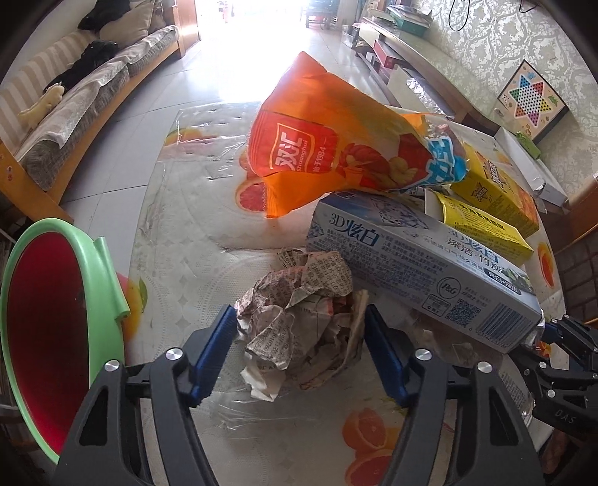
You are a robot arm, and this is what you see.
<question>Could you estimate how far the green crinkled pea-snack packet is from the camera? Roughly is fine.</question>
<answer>The camera can't see the green crinkled pea-snack packet from here.</answer>
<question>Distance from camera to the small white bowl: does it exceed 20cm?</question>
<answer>I can't tell, because I don't see any small white bowl.</answer>
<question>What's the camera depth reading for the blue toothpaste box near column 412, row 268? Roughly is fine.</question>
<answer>I'd estimate 10cm.</answer>
